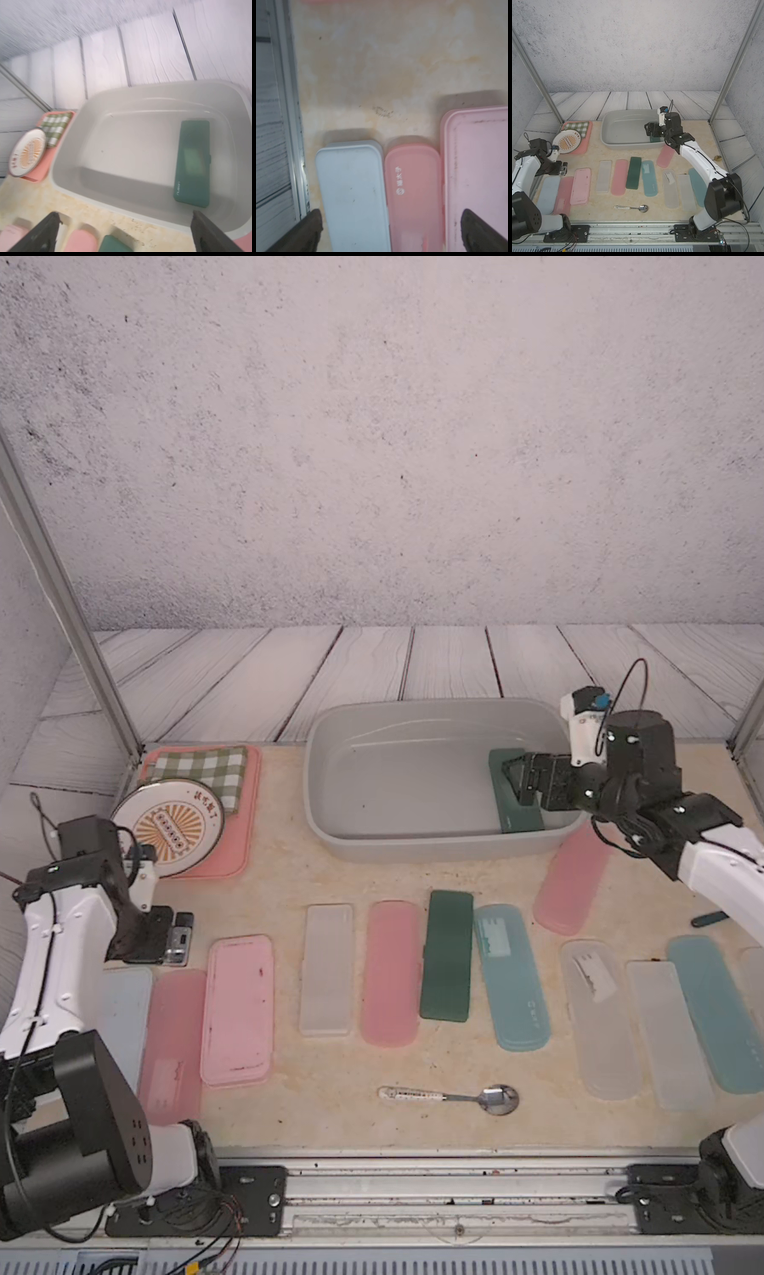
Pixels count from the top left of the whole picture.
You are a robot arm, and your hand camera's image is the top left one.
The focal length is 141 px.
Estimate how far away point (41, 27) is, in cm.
44.0
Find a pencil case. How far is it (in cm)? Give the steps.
Location: (192, 164)
Edge pixels: (191, 204), (195, 120)
Size in pixels = sqrt((195 - 191)^2 + (204 - 120)^2) = 84 px
True size: about 19.2 cm
Distance from the camera = focal length * true size / size in pixels = 141 * 19.2 / 84 = 32.2 cm
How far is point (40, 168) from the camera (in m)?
0.52
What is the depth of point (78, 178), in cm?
40.9
